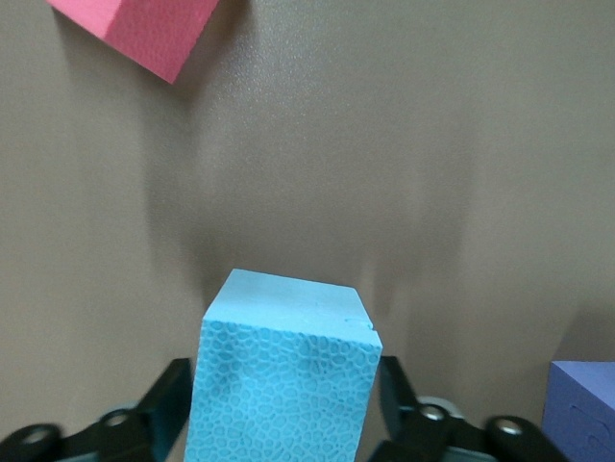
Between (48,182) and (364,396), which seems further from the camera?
(48,182)

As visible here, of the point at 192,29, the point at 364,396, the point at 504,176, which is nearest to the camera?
the point at 364,396

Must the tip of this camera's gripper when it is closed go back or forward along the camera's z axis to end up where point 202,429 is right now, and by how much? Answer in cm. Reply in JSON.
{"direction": "back", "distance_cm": 4.3}

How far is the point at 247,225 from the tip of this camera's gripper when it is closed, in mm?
66

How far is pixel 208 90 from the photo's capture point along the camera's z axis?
6.40 inches

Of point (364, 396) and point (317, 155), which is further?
point (317, 155)

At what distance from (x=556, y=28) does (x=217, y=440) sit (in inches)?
8.42

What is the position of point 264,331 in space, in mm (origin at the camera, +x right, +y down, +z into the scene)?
(-14, 30, 114)

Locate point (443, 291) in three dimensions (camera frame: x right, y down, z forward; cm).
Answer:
(6.6, 2.9, 18.3)

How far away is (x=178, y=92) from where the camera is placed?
0.16 m

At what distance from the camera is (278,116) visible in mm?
165

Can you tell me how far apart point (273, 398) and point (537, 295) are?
0.14m

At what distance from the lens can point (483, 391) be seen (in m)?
0.19

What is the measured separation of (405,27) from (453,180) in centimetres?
7.0

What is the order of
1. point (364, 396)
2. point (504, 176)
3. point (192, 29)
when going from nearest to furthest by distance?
point (364, 396) → point (192, 29) → point (504, 176)

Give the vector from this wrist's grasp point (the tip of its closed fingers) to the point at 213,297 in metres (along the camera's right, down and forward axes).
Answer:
(-0.036, -0.028, 0.017)

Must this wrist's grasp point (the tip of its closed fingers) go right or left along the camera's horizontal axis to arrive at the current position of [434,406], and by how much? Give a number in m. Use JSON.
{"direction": "right", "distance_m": 0.048}

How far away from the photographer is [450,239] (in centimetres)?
17.8

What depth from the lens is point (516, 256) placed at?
181 millimetres

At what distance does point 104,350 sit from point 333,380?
0.13m

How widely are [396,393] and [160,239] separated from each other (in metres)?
0.12

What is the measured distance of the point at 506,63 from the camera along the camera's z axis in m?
0.16

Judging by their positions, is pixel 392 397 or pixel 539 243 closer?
pixel 392 397

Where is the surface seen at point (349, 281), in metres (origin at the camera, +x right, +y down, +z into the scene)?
(0.019, 0.024, 0.181)

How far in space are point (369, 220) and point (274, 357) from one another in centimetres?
8.4

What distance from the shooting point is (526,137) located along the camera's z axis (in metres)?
0.17

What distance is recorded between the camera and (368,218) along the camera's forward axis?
0.17m
